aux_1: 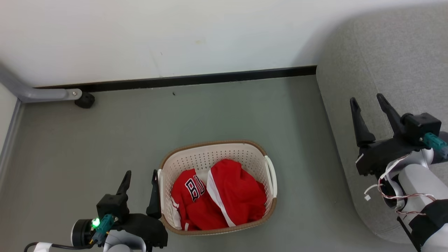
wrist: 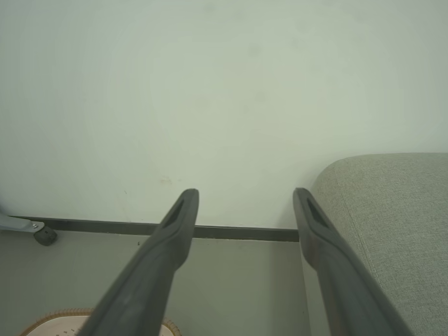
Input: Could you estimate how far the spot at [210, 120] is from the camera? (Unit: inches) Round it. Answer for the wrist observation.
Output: 20in.
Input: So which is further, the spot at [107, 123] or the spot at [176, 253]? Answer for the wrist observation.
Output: The spot at [107, 123].
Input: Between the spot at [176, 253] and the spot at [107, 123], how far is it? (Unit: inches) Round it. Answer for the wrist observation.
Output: 22in.
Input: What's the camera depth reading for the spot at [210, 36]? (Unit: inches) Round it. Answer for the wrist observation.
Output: 17in.
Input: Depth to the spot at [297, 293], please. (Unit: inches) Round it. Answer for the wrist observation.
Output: 20in.
